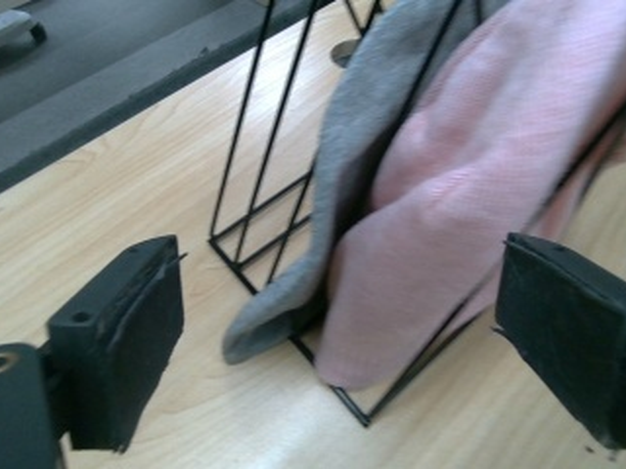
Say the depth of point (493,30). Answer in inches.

It's 5 inches away.

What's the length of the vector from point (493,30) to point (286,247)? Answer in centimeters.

approx 19 centimeters

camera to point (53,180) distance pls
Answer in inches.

Estimated at 13 inches.

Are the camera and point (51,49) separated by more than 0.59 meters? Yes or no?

yes

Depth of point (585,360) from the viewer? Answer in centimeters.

7 centimeters.

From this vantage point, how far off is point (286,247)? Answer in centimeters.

I'd estimate 30 centimeters.

